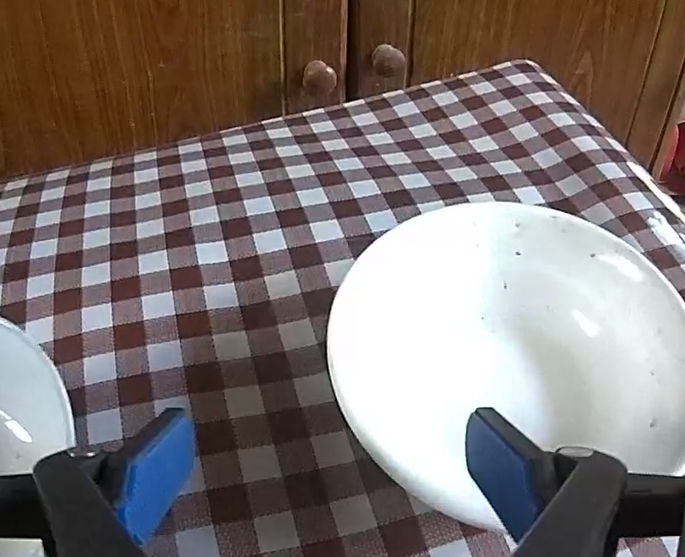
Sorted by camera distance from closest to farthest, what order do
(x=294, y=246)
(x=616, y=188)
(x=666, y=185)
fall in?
(x=294, y=246) → (x=616, y=188) → (x=666, y=185)

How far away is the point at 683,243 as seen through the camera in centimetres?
32.3

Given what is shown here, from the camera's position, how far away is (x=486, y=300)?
10.93 inches

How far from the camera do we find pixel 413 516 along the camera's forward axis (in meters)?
0.232

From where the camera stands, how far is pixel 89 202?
0.355 meters

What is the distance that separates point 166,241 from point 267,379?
4.07 inches

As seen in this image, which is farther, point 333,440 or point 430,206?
point 430,206

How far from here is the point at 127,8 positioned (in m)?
0.421

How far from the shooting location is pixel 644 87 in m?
0.584

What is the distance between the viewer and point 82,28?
42.1cm

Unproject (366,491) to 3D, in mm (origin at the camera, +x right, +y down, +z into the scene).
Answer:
(9, 84, 238)

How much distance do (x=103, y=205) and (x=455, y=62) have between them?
33.0 centimetres

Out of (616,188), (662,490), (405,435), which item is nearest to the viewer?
(662,490)

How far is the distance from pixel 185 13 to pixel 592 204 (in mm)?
321

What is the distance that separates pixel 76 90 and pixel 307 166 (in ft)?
0.726

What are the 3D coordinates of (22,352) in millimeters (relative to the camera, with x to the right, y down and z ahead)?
(-113, 26, 200)

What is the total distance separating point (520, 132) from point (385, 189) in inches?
4.49

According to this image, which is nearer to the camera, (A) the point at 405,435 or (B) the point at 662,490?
(B) the point at 662,490

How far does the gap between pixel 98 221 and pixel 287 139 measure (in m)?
0.140

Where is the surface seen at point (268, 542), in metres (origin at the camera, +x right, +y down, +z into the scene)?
(-0.028, 0.099, 0.221)

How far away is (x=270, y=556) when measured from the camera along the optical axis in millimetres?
217

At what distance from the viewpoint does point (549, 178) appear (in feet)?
1.214

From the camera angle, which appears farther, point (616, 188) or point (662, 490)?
point (616, 188)
